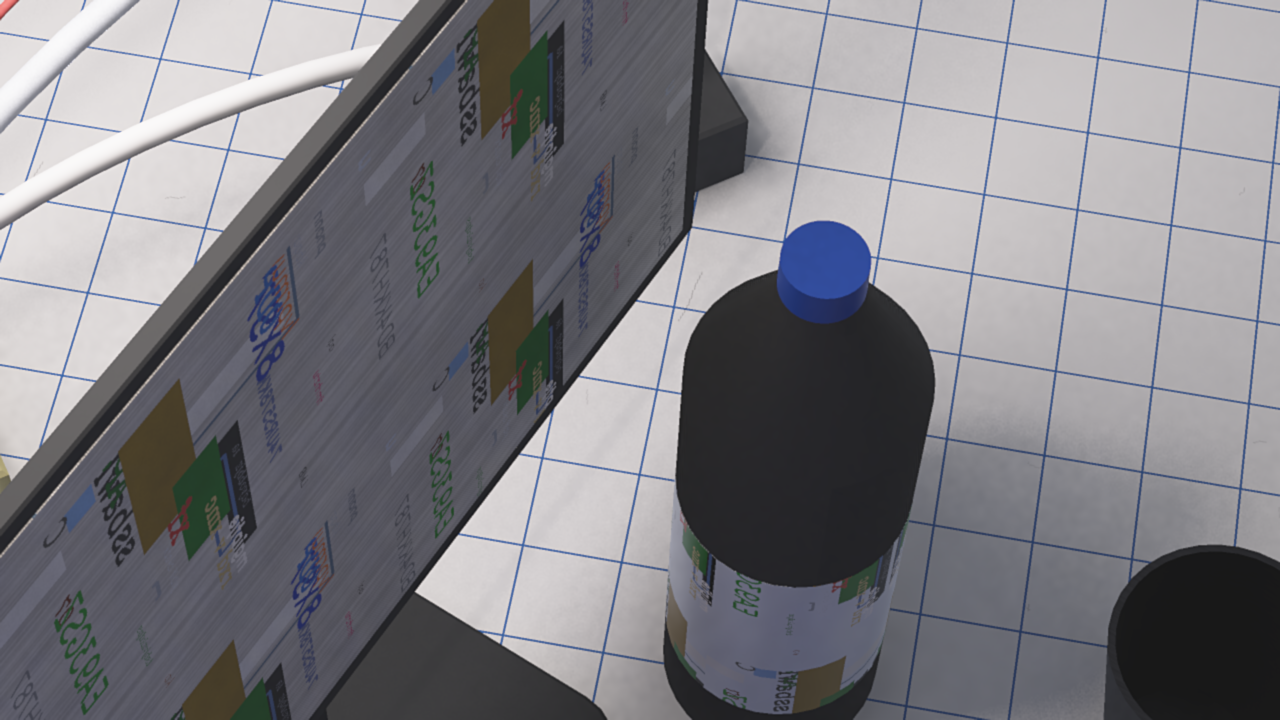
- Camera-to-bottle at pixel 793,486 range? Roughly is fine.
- 110 centimetres
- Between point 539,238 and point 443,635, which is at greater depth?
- Point 443,635
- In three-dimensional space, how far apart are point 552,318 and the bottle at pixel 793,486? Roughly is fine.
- 14 centimetres
